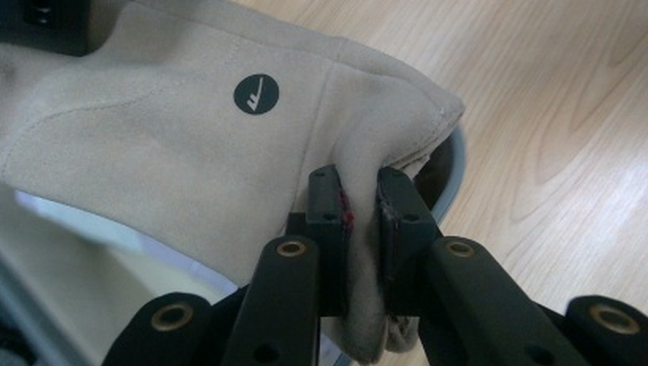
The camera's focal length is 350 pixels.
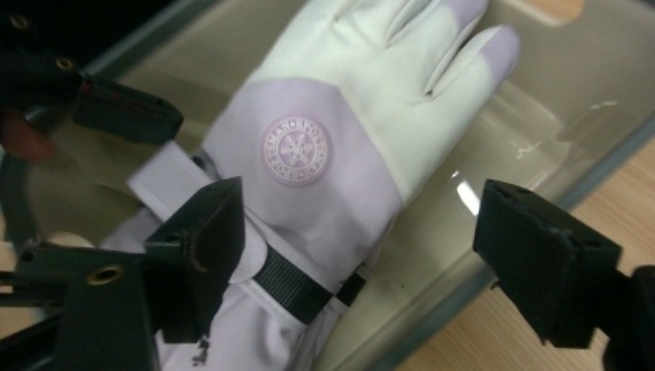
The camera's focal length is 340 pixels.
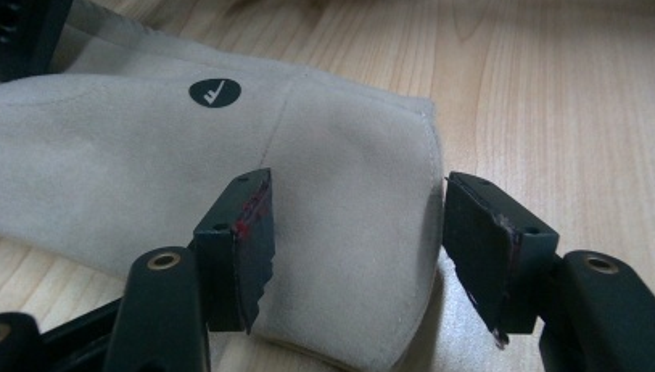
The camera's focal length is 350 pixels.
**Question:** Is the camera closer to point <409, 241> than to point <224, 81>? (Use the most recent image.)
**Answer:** yes

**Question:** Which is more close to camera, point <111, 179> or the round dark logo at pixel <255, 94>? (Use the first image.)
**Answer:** point <111, 179>

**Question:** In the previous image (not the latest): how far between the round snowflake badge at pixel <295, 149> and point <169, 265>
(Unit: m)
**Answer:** 0.082 m

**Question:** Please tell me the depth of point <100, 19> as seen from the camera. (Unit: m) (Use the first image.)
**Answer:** 0.141 m

